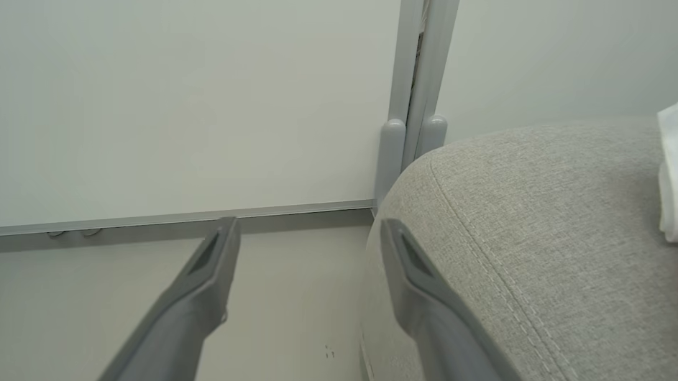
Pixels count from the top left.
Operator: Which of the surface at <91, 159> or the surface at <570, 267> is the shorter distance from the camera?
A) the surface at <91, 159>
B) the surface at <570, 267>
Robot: B) the surface at <570, 267>
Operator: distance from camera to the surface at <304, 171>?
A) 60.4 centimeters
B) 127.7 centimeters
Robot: A) 60.4 centimeters
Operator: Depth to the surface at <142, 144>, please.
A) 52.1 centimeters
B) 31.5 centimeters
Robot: A) 52.1 centimeters
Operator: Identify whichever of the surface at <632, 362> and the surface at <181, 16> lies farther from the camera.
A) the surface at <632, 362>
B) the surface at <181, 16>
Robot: B) the surface at <181, 16>
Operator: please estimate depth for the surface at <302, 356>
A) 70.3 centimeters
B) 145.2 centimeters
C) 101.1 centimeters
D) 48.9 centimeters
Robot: D) 48.9 centimeters
